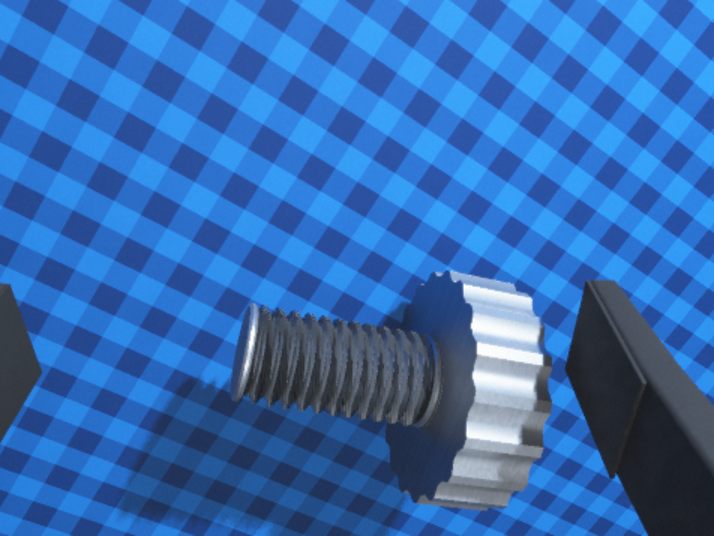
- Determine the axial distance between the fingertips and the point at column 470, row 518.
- 0.018 m
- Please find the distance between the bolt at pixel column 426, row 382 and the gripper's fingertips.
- 0.028 m
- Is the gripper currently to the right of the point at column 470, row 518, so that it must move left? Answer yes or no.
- No
